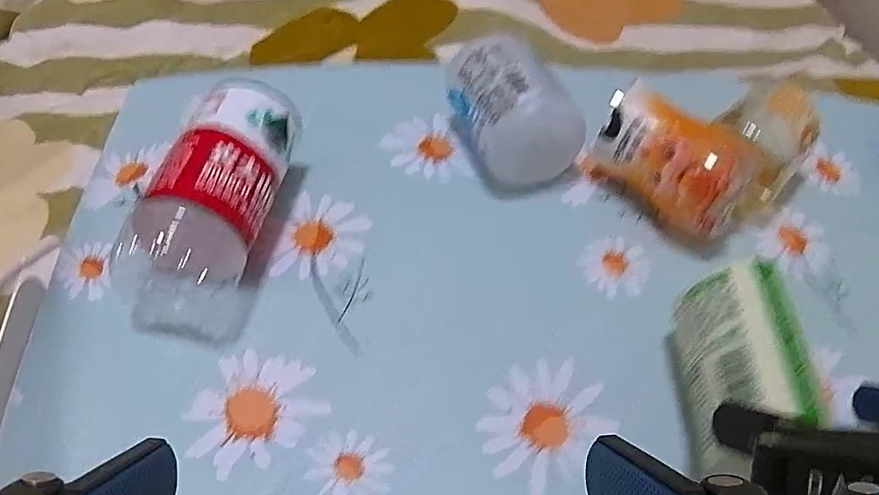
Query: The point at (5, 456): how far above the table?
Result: Its height is 0.9 in.
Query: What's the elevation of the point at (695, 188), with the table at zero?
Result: It's 1.7 in up.
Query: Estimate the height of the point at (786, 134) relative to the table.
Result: Its height is 2.1 in.
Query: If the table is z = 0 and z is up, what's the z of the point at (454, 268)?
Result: It's 0.0 in up.
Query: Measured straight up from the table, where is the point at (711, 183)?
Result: It's 2.0 in up.
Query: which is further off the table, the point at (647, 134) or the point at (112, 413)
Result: It's the point at (647, 134).
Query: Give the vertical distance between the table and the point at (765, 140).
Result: It's 2.2 in up.
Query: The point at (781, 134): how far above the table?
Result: Its height is 2.2 in.
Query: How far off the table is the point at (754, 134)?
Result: It's 2.2 in up.
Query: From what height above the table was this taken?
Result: The camera is at 10.5 in.
